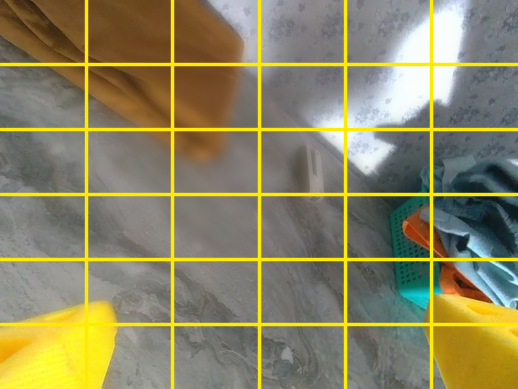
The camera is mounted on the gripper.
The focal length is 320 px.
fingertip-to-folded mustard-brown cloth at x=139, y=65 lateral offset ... 5.9 inches left
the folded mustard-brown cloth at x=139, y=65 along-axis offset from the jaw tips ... 12.9 inches
